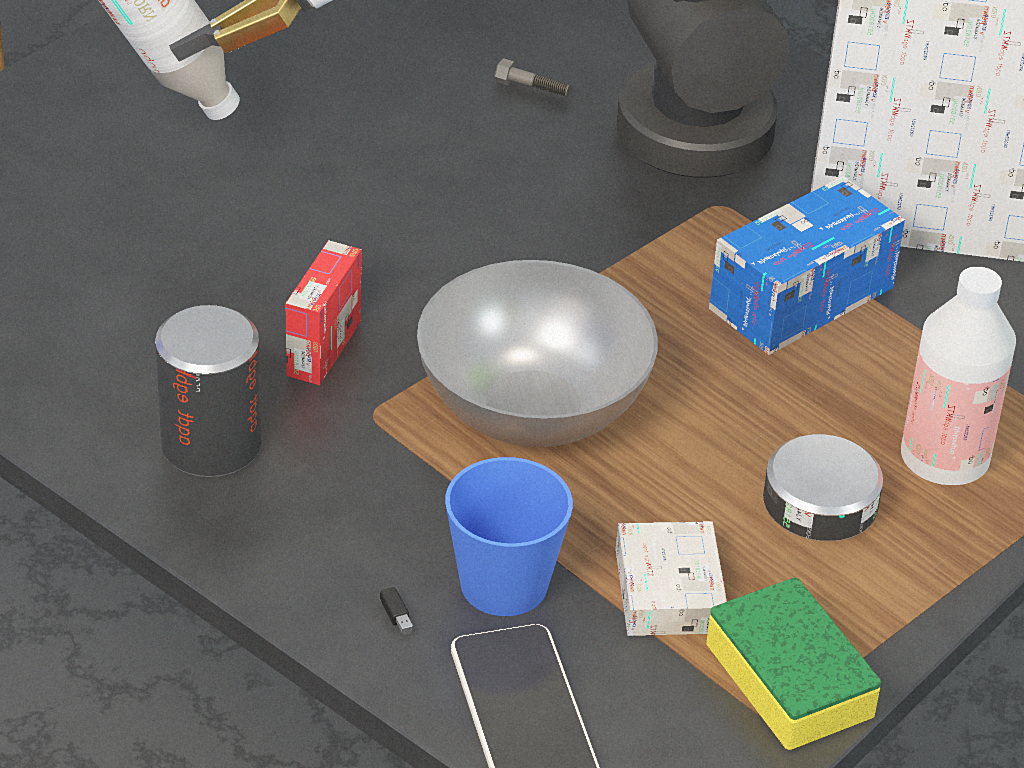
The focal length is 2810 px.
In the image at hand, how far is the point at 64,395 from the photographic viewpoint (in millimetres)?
2127

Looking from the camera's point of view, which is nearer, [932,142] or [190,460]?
[190,460]

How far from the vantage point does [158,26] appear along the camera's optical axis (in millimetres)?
2133

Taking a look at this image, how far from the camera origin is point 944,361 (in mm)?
2022

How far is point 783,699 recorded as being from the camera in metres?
1.879

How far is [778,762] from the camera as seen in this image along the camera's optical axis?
6.193 feet

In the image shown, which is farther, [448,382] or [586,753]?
[448,382]

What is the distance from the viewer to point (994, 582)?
2.022 metres

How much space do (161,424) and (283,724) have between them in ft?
2.398

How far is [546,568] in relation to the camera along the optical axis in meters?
1.952

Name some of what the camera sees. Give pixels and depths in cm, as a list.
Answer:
- plug (396, 609): 196.2 cm
- box (668, 576): 197.2 cm

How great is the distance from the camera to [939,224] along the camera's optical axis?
228.3 cm

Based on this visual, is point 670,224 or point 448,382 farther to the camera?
point 670,224

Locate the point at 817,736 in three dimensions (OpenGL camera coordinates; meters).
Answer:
(0.206, -0.238, -1.898)

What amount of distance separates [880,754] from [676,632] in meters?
0.822

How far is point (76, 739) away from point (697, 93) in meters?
0.904

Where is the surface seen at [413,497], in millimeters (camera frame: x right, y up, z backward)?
(-72, -83, -2061)

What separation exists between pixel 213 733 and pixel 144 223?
0.634 m
